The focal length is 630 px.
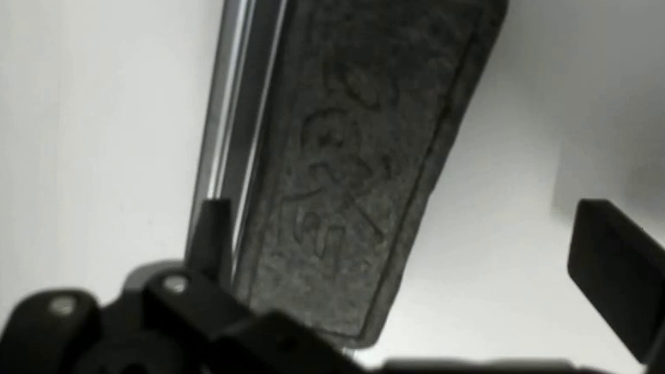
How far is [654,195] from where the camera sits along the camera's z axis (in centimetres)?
18.5

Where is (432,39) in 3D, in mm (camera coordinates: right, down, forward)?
(24, -36, 155)

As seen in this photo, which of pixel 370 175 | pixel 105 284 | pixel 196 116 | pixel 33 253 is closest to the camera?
pixel 370 175

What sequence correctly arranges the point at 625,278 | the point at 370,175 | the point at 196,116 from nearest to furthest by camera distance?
the point at 625,278, the point at 370,175, the point at 196,116

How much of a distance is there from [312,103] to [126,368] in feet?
0.276

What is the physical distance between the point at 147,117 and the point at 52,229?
221mm

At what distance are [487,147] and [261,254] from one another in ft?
0.266

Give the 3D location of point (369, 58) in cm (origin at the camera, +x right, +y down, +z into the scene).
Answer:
(0.9, -3.3, 16.0)

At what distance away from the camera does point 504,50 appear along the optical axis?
194 millimetres

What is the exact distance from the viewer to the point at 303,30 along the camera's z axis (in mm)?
158

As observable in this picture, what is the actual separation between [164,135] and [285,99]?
0.611ft

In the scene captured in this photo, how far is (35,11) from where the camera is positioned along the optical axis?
0.426 meters

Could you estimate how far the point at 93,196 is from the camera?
426 mm

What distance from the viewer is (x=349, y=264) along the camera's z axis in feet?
0.631

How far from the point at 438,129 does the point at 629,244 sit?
0.052 m

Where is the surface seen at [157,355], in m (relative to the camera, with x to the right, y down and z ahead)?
(-0.032, 0.030, 0.114)

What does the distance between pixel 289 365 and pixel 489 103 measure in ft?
0.451

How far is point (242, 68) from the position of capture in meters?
0.166

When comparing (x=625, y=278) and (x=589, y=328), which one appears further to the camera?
(x=589, y=328)

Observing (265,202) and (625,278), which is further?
(265,202)

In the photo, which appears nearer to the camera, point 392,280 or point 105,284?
point 392,280

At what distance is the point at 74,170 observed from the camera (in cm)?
44.3

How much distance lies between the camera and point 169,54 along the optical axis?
1.022 ft
